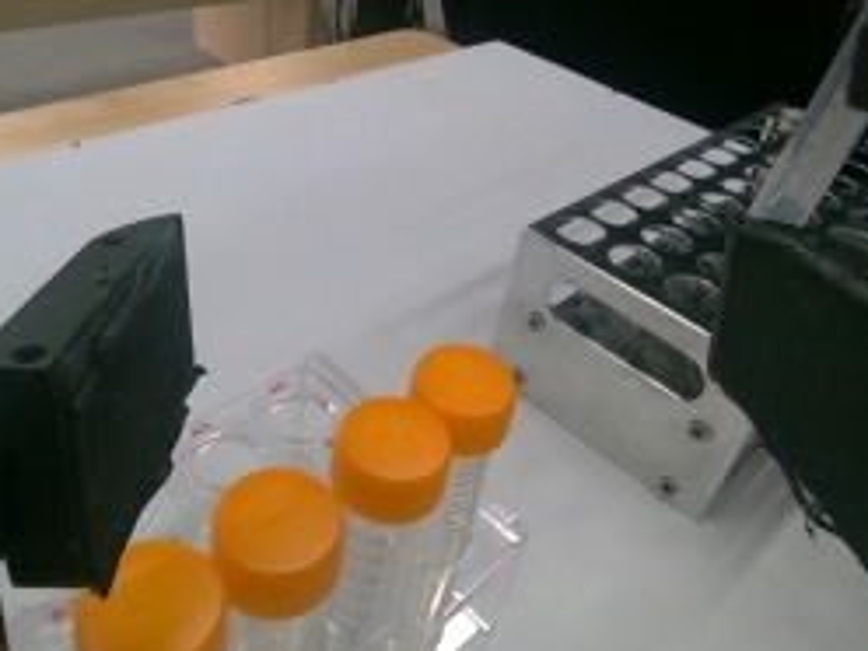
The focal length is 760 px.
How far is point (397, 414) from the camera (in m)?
0.14
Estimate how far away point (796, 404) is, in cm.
8.4
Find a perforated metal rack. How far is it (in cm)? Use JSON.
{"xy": [617, 260], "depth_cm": 27.5}
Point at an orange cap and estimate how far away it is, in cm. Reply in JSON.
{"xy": [278, 512], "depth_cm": 11.7}
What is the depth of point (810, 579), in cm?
25.7
